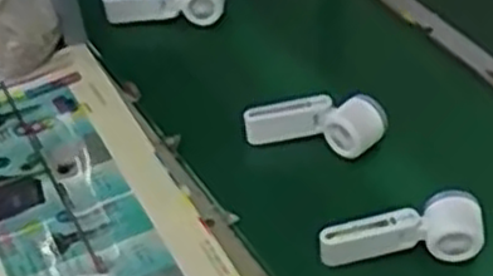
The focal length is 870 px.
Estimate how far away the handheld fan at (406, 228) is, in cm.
90.8
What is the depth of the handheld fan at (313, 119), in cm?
103.5
